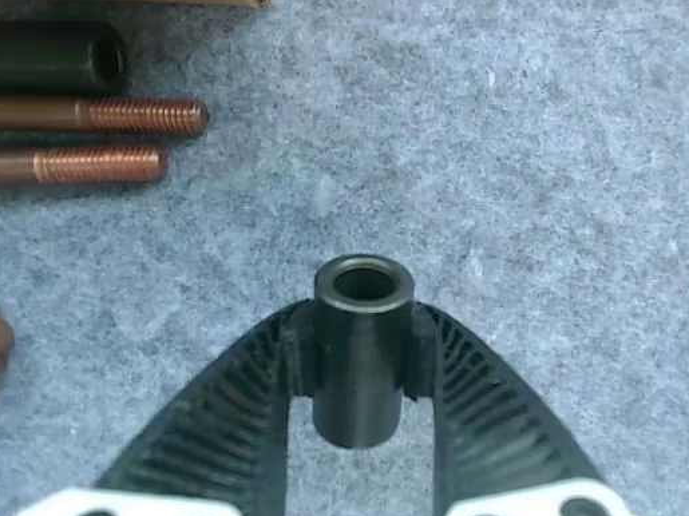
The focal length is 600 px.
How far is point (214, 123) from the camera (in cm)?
16.4
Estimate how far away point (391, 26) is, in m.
0.164
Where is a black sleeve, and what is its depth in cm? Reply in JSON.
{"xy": [353, 399], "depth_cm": 11.5}
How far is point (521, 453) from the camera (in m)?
0.086
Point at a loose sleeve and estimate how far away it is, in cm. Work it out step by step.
Location: (54, 58)
Opposite edges: (60, 22), (60, 94)
Span in pixels = 94 - 22 = 72 px
Actual span ≈ 1.8 cm
Depth = focal length · actual span / span in pixels = 600 · 1.8 / 72 = 15.0 cm
